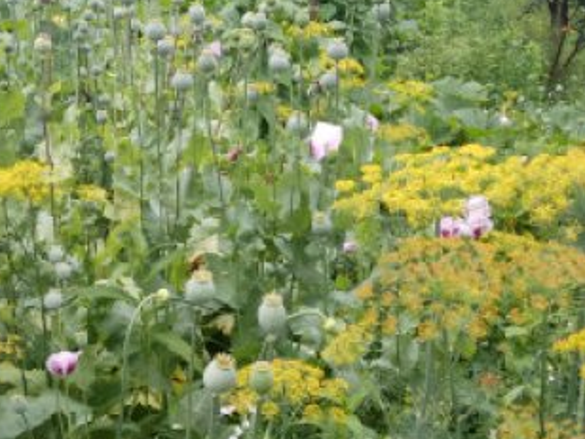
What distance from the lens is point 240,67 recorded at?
4.30 metres

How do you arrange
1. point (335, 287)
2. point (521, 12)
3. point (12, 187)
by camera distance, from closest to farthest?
point (12, 187) < point (335, 287) < point (521, 12)

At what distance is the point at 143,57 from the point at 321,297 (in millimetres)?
2213

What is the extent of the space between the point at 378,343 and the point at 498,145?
7.34 ft

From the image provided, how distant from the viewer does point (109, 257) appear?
269cm

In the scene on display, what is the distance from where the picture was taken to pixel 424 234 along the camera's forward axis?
2501 millimetres

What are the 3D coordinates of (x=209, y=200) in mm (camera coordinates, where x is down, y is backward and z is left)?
(-55, -3011, 241)

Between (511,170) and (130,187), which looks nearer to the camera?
(511,170)

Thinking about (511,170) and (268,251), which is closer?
(511,170)

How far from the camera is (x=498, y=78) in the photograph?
267 inches

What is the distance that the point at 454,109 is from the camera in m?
5.21

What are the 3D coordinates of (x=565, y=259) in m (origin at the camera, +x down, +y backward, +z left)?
(0.07, -1.73, -0.46)

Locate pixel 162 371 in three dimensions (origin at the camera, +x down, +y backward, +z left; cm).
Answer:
(36, -243, 31)

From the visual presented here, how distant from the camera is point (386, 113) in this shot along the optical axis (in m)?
4.42

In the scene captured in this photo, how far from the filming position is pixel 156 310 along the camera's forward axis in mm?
2386

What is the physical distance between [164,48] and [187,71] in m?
0.31

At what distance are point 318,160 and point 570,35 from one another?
7.28 meters

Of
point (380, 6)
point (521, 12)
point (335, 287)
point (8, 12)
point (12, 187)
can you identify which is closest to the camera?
point (12, 187)

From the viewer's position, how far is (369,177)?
2376 millimetres

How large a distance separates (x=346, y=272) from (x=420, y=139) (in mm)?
641

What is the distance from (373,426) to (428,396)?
0.96m

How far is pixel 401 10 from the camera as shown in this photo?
773 cm

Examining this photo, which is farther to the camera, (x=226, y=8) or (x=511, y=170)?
(x=226, y=8)
